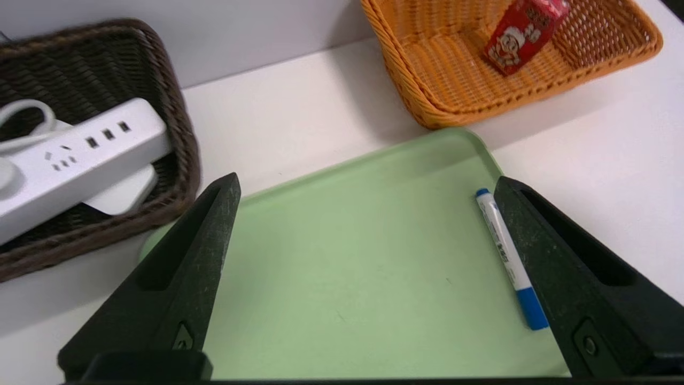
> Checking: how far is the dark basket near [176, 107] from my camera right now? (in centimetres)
27.9 centimetres.
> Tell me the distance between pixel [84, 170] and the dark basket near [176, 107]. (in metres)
0.094 metres.
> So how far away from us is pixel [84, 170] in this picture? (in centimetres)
28.2 centimetres.
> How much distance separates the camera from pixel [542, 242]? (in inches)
3.6 inches.
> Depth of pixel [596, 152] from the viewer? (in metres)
0.411 metres.
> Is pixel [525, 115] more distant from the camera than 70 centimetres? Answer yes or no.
No.
